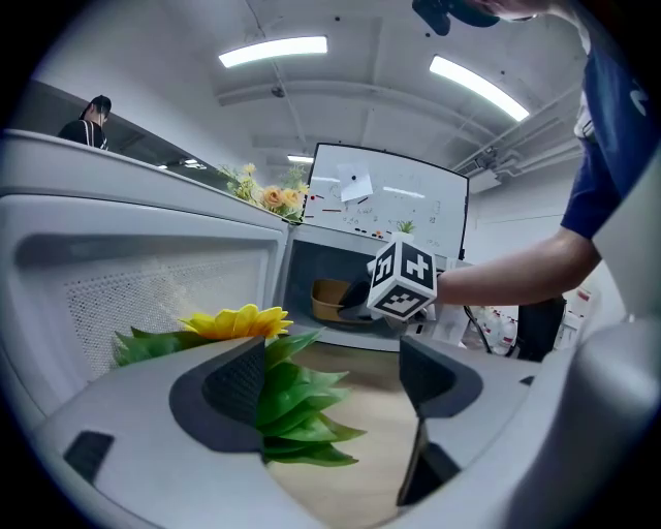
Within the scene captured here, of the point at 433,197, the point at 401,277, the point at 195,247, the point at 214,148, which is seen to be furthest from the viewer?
the point at 214,148

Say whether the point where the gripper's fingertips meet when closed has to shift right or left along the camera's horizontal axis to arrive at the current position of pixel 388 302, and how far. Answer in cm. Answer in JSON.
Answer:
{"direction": "right", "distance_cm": 6.2}

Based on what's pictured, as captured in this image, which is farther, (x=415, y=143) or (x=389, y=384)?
(x=415, y=143)

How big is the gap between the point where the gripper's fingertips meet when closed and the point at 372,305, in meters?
0.096

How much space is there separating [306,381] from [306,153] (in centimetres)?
463.9

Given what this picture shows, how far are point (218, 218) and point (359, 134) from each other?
3.846 metres

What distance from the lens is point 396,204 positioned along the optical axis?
98.1 cm

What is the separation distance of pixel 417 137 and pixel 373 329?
12.153 ft

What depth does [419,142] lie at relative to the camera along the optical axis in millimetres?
2456

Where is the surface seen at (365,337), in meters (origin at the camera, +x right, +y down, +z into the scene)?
(0.071, 0.161, 0.322)

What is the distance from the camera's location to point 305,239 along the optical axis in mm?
293

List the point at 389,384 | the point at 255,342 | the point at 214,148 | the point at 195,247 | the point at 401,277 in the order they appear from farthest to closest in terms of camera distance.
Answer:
the point at 214,148
the point at 389,384
the point at 401,277
the point at 195,247
the point at 255,342

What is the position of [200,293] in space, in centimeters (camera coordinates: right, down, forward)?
(-12.0, 2.7, 11.6)

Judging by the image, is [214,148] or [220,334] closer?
[220,334]

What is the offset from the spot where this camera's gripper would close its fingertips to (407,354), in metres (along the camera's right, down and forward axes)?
(0.032, -0.004, -0.037)

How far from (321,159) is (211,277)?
3.807ft

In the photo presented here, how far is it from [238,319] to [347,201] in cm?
104.1

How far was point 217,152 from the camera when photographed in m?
2.334

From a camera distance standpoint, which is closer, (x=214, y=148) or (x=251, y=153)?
(x=214, y=148)

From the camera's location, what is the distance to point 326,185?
1.013m

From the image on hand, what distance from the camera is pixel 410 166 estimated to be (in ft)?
3.098

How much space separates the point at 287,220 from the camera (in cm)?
26.2

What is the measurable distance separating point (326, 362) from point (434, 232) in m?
1.081

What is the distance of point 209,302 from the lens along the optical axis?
12.9cm

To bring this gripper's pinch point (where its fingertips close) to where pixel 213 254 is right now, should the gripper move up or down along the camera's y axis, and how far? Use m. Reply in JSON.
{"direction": "up", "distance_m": 0.063}

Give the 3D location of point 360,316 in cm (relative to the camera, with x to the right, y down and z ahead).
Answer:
(4.9, 9.2, 26.3)

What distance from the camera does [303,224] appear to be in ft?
0.945
